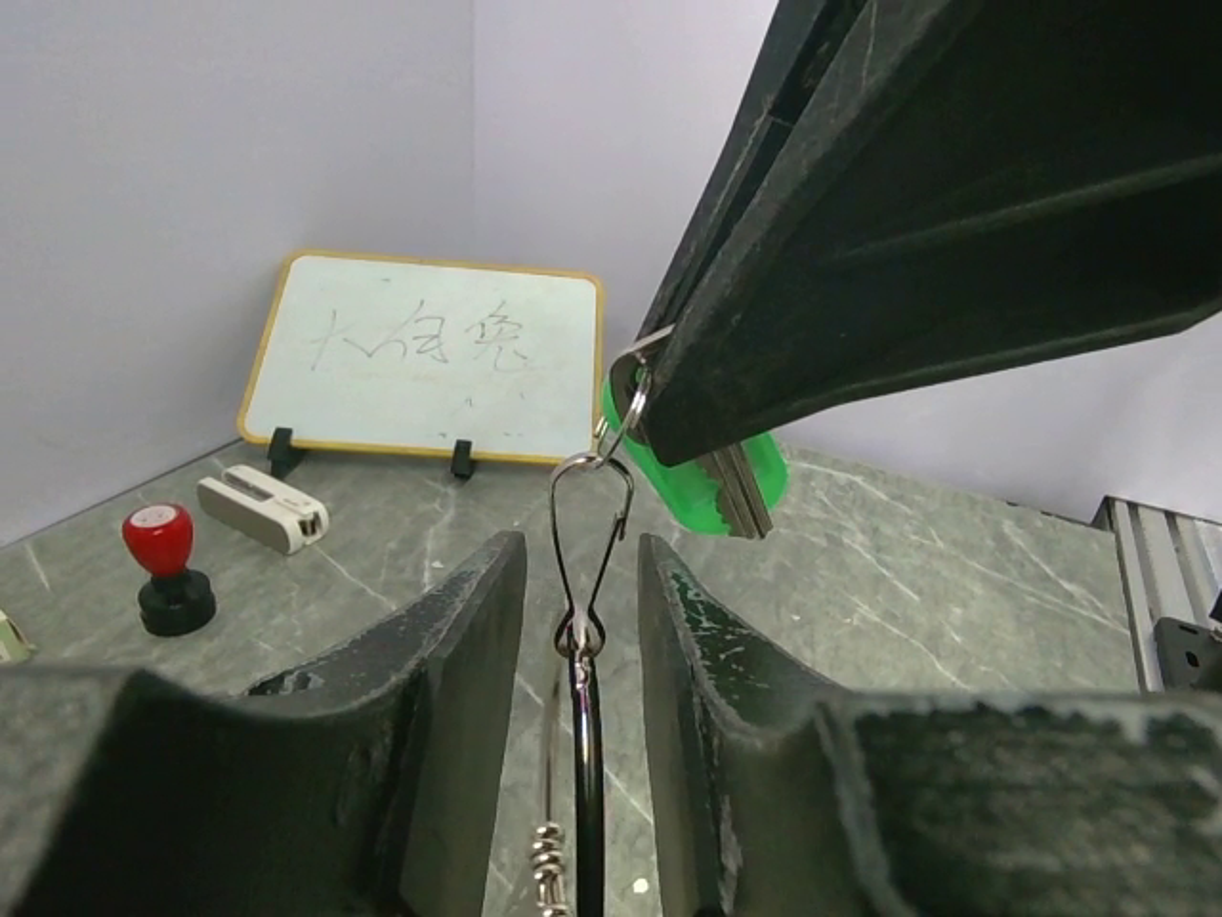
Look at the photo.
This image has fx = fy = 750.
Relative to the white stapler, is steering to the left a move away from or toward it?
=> toward
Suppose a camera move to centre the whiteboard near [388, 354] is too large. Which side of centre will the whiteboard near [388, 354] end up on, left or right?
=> right
